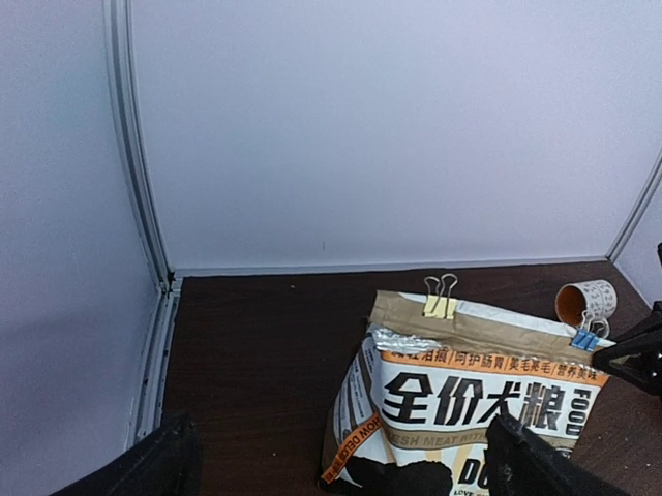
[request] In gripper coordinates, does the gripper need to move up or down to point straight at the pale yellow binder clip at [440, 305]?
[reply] You'd move down.
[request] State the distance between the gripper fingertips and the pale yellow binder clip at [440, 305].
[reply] Roughly 17.3 cm.
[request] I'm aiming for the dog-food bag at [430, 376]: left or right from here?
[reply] Looks like right.
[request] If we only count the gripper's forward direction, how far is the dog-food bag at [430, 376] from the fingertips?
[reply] 12.6 cm more.
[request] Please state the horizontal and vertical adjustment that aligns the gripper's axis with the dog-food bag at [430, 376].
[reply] It's 6.6 cm to the right and 9.6 cm down in the gripper's frame.
